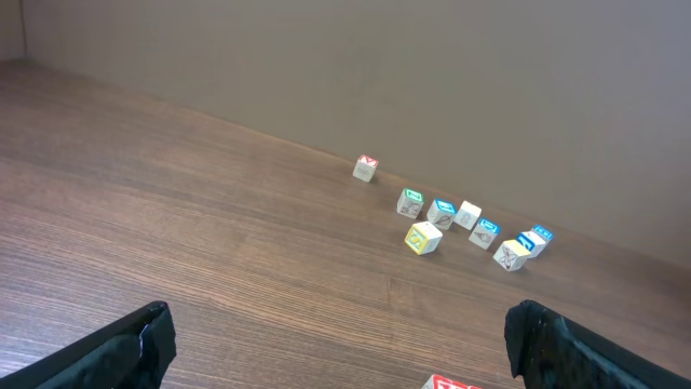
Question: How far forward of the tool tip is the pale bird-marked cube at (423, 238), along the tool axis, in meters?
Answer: Around 0.298 meters.

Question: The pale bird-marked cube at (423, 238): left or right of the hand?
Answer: Right.

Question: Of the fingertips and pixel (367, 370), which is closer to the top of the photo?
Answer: The fingertips.

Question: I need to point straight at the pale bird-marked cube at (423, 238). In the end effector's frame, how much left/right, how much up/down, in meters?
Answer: 0.095 meters right; 0.167 meters down.

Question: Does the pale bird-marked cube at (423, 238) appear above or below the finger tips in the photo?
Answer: Above.

